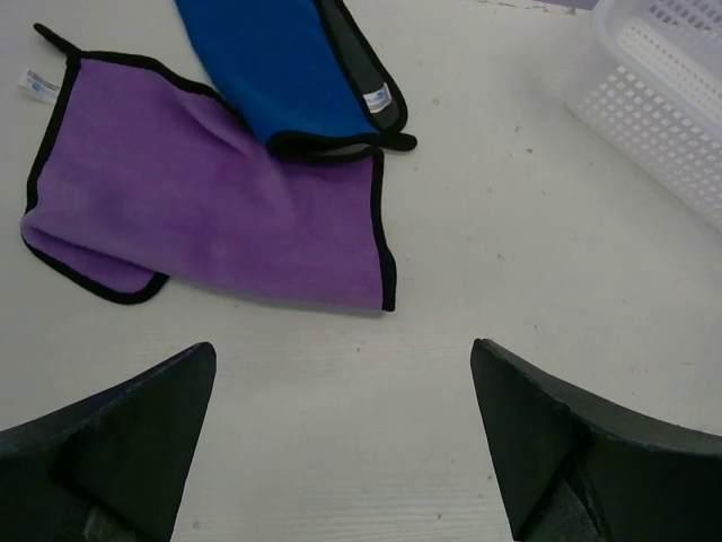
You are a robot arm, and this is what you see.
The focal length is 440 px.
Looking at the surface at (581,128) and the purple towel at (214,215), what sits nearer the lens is the purple towel at (214,215).
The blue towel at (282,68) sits 40.4 centimeters from the camera.
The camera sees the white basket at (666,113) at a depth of 38.2 centimeters.
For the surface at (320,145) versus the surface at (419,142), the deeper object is the surface at (419,142).
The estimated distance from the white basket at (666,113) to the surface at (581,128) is 9.4 centimeters.
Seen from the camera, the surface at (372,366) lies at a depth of 35.2 centimeters.
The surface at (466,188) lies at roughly 41.8 centimeters from the camera.
